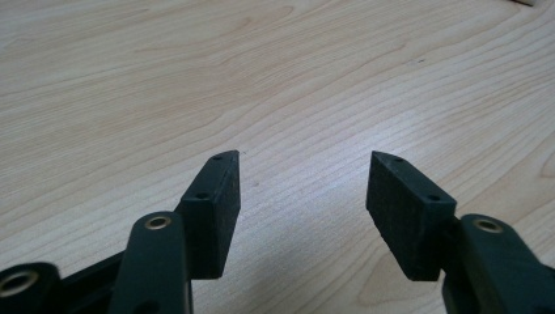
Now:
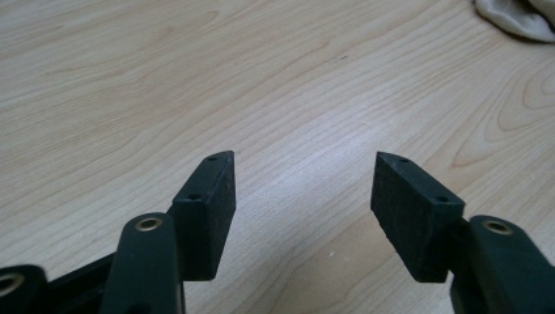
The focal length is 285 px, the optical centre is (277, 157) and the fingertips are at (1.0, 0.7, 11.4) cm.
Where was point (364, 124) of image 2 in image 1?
[445, 127]
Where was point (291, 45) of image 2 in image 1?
[367, 44]
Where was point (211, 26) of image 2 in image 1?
[288, 20]
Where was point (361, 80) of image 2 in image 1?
[440, 84]
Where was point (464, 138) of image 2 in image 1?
[551, 149]
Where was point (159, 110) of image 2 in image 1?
[242, 93]
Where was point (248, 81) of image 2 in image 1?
[327, 74]
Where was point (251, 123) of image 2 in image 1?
[333, 114]
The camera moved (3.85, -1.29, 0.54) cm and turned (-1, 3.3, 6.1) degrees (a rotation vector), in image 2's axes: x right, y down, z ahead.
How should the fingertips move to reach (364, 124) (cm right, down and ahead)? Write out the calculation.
In image 1: (445, 127)
Lens distortion: small
Without the rotation = (445, 127) rotated by (1, -3.3, -6.1) degrees = (420, 107)
Shift in x = 420 - 364 = 56 px
Pixels from centre = 420 - 277 = 143 px
Depth = (focal length · move right - pixels from centre · move ahead) / shift = (285 · 3.85 - 143 · 0.54) / 56 = (1097.25 - 77.22) / 56 = 1020.03 / 56 = 18.2 cm
Right of the camera = (x - centre x) · depth / focal length = (364 - 277) · 18.2 / 285 = 5.6 cm
Down from the camera = (y - centre y) · depth / focal length = (124 - 157) · 18.2 / 285 = -2.1 cm
Offset = (right, down, depth) - fingertips = (5.6, -2.1, 18.2) - (1.0, 0.7, 11.4) = (4.6, -2.8, 6.8) cm
If I closed now, would that point be between the fingertips? no
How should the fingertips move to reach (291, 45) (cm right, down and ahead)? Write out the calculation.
In image 1: (367, 44)
Lens distortion: small
Without the rotation = (367, 44) rotated by (1, -3.3, -6.1) degrees = (337, 32)
Shift in x = 337 - 291 = 46 px
Pixels from centre = 337 - 277 = 60 px
Depth = (focal length · move right - pixels from centre · move ahead) / shift = (285 · 3.85 - 60 · 0.54) / 46 = (1097.25 - 32.4) / 46 = 1064.85 / 46 = 23.1 cm
Right of the camera = (x - centre x) · depth / focal length = (291 - 277) · 23.1 / 285 = 1.1 cm
Down from the camera = (y - centre y) · depth / focal length = (45 - 157) · 23.1 / 285 = -9.1 cm
Offset = (right, down, depth) - fingertips = (1.1, -9.1, 23.1) - (1.0, 0.7, 11.4) = (0.1, -9.8, 11.7) cm
If I closed now, would that point be between the fingertips? no
